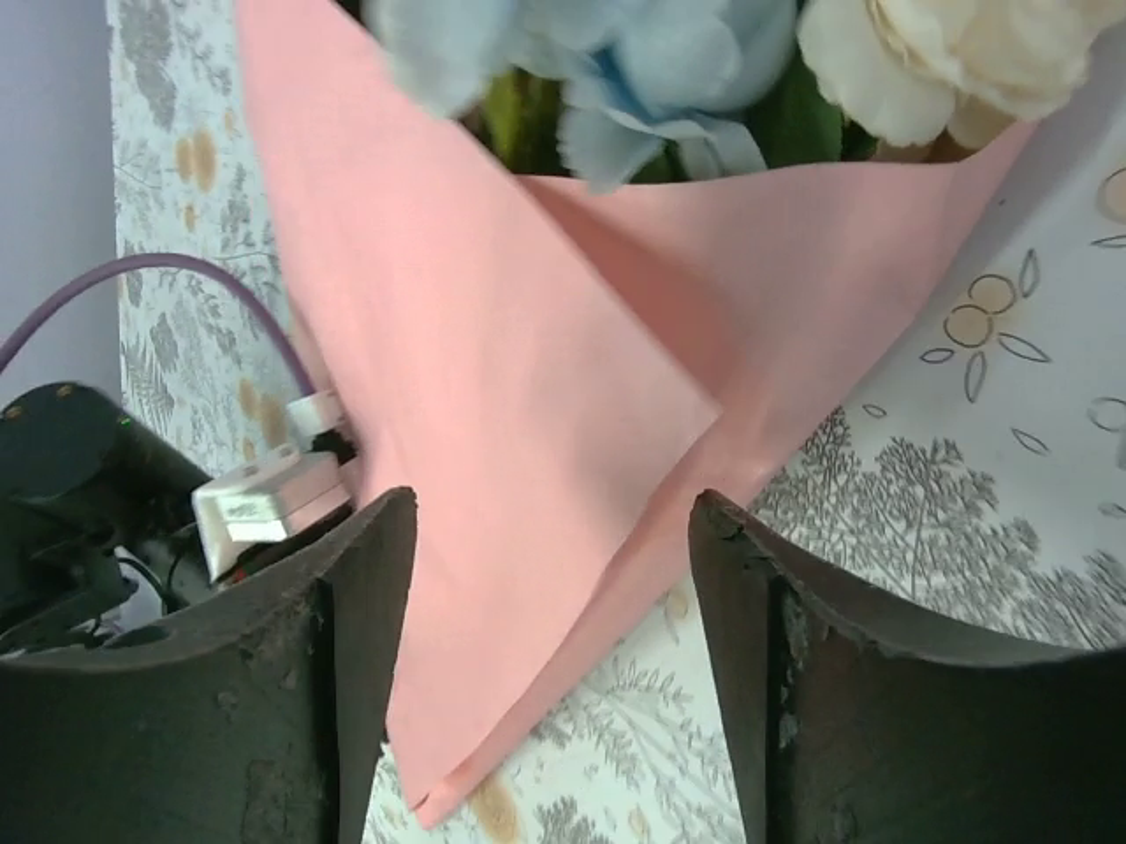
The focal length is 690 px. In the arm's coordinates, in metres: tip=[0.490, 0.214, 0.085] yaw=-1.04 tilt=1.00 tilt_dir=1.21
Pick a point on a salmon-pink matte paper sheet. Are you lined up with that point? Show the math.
Salmon-pink matte paper sheet: at (556, 359)
Going straight down, the gripper lands at: (626, 483)
Error right in the picture ~ -0.019 m
Error up in the picture ~ 0.029 m
Picture right, in the arm's axes = (cos(yaw), sin(yaw)) = (cos(-1.04), sin(-1.04)) = (0.506, -0.862)
Picture up, in the arm's axes = (-sin(yaw), cos(yaw)) = (0.862, 0.506)
Move = error right * picture right + error up * picture up = -0.019 * (0.506, -0.862) + 0.029 * (0.862, 0.506) = (0.015, 0.031) m
Target = tip + move = (0.490, 0.214) + (0.015, 0.031) = (0.505, 0.245) m
Distance to move = sqrt(0.015**2 + 0.031**2) = 0.034 m
Lined up (within 0.02 m)? 0.034 >= 0.02, so no
